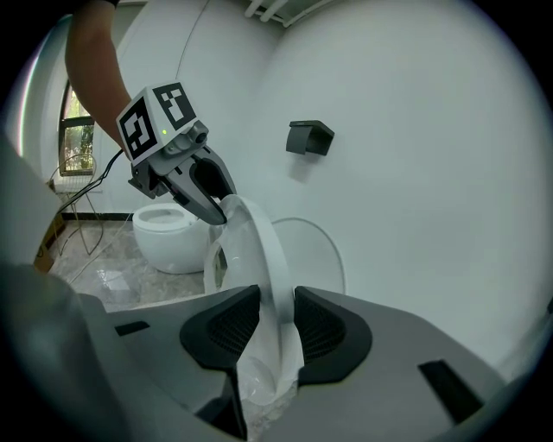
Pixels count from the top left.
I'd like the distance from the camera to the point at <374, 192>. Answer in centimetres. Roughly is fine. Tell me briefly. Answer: In this image, the depth of the point at <374, 192> is roughly 34cm.
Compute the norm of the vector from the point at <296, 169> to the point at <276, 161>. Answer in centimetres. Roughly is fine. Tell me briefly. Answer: The distance from the point at <296, 169> to the point at <276, 161> is 19cm.
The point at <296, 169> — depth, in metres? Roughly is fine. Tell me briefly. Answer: The depth of the point at <296, 169> is 0.60m.
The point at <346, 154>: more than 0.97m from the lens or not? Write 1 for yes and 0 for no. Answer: 0
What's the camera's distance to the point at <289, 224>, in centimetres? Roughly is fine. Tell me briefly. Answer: The camera is separated from the point at <289, 224> by 26cm.
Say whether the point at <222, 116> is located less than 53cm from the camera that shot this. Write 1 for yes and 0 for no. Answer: 0
